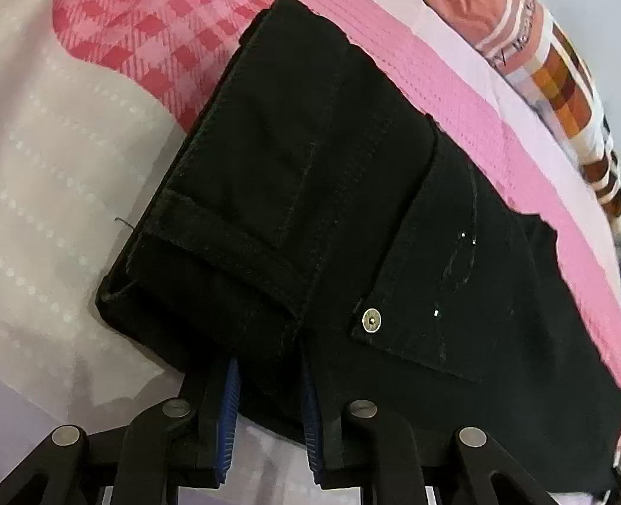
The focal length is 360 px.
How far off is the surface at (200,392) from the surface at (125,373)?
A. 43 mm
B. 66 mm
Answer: A
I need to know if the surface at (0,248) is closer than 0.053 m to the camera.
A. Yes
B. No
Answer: B
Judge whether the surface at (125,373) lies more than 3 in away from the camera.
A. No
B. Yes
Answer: B
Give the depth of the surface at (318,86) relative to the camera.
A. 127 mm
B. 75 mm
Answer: A
